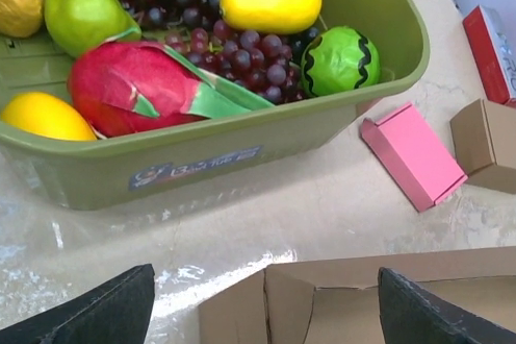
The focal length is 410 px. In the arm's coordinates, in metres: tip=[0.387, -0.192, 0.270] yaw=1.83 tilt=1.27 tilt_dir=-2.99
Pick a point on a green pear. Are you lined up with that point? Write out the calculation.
Green pear: at (84, 16)
Spot straight below the gripper: (176, 339)
Gap right in the picture ≈ -0.116 m
Gap up in the picture ≈ 0.249 m
Picture right, in the arm's axes = (cos(yaw), sin(yaw)) = (cos(1.83), sin(1.83)) = (-0.256, 0.967)
Picture up, in the arm's axes = (-sin(yaw), cos(yaw)) = (-0.967, -0.256)
Move = gap right × picture right + gap up × picture up = -0.116 × (-0.256, 0.967) + 0.249 × (-0.967, -0.256) = (-0.211, -0.176) m
New position = tip + move = (0.387, -0.192) + (-0.211, -0.176) = (0.176, -0.368) m
Length of the move = √((-0.211)² + (-0.176)²) = 0.275 m
Lined up (within 0.02 m)? 0.275 ≥ 0.02, so no
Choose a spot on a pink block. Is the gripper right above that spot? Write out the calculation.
Pink block: at (401, 139)
Spot straight below the gripper: (176, 339)
Gap right in the picture ≈ 0.250 m
Gap up in the picture ≈ 0.252 m
Picture right, in the arm's axes = (cos(yaw), sin(yaw)) = (cos(1.83), sin(1.83)) = (-0.256, 0.967)
Picture up, in the arm's axes = (-sin(yaw), cos(yaw)) = (-0.967, -0.256)
Move = gap right × picture right + gap up × picture up = 0.250 × (-0.256, 0.967) + 0.252 × (-0.967, -0.256) = (-0.308, 0.177) m
New position = tip + move = (0.387, -0.192) + (-0.308, 0.177) = (0.079, -0.015) m
Length of the move = √((-0.308)² + 0.177²) = 0.355 m
Lined up (within 0.02 m)? 0.355 ≥ 0.02, so no
